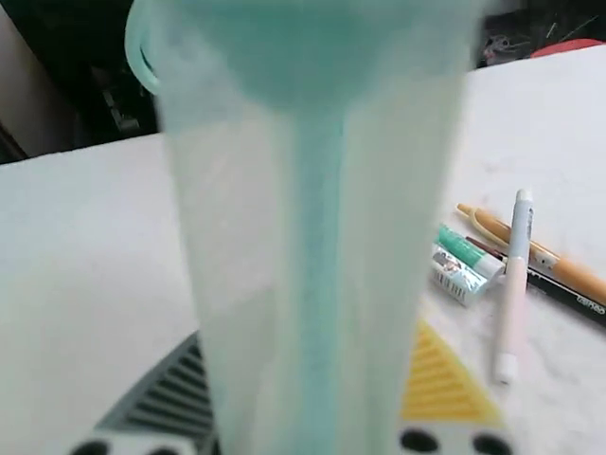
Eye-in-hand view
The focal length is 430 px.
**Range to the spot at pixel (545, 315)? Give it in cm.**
24.8 cm

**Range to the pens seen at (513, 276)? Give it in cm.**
25.8 cm

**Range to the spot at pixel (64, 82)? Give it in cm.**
121.1 cm

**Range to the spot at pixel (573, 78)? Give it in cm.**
43.2 cm

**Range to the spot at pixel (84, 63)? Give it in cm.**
65.2 cm

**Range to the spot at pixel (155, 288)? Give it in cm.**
29.7 cm

